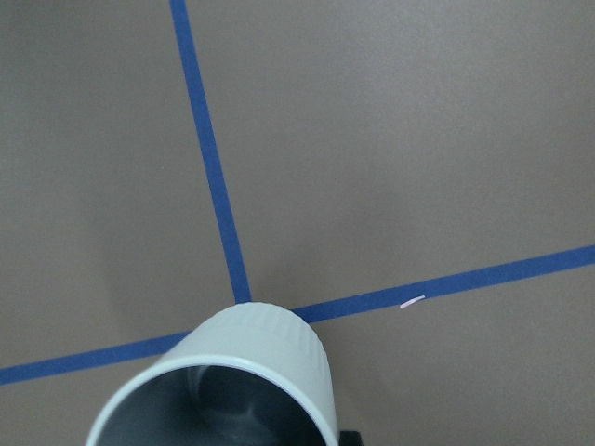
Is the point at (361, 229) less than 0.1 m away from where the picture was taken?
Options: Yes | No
No

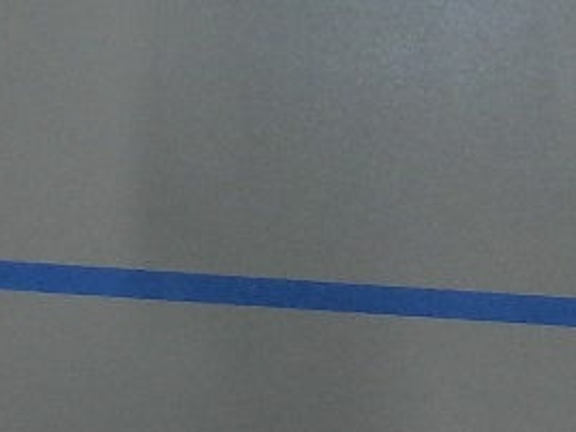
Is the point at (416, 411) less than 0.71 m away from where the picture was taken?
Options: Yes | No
Yes

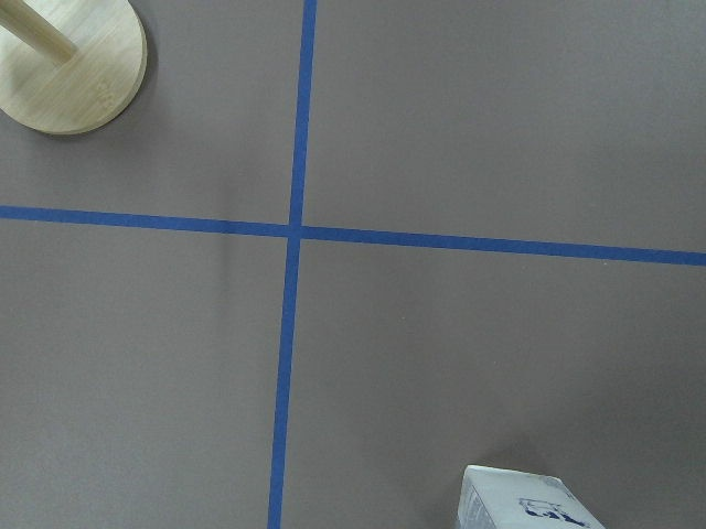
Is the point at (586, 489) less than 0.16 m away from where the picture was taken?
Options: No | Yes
No

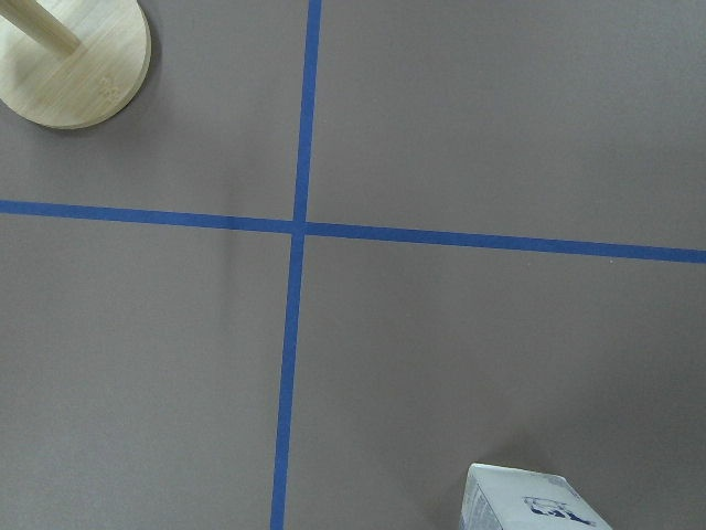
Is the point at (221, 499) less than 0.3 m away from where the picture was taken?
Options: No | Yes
No

